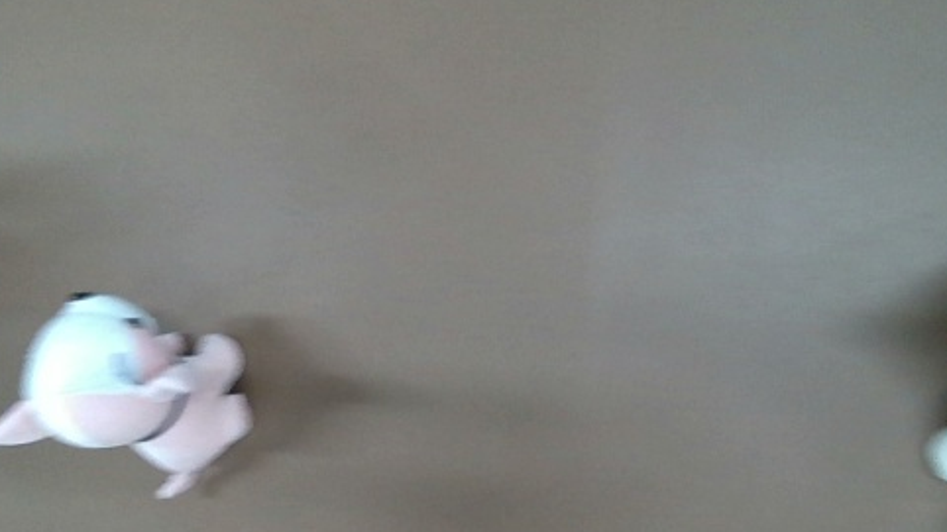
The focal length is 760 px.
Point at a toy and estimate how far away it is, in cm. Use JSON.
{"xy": [109, 383], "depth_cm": 52.4}
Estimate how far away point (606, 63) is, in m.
0.58
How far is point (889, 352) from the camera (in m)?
0.54
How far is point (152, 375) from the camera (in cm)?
54.3
